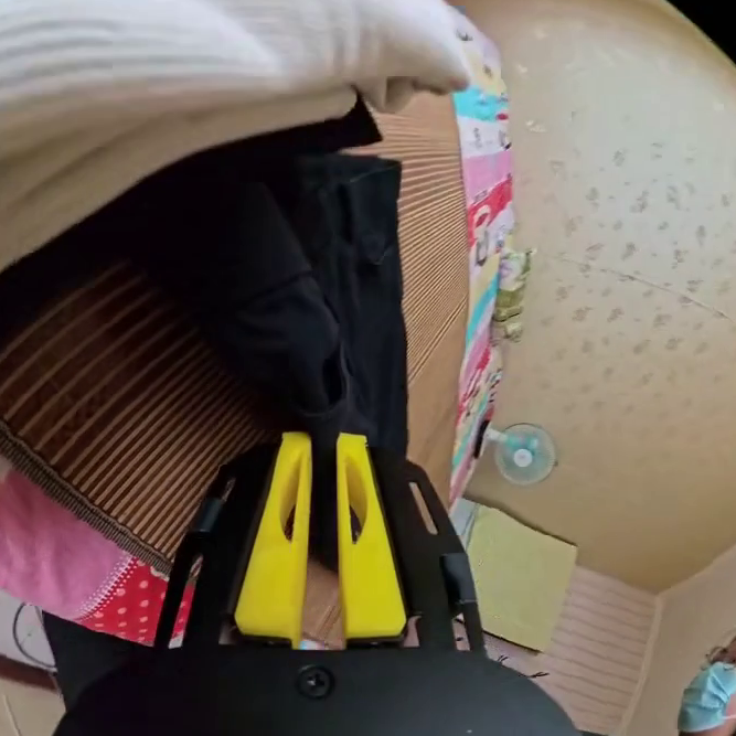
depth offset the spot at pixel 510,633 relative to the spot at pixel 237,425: 150cm
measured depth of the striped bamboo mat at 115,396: 16cm
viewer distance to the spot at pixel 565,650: 166cm
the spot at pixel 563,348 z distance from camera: 146cm
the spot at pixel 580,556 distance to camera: 209cm
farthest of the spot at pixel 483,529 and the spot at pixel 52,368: the spot at pixel 483,529
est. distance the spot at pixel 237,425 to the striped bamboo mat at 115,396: 11cm
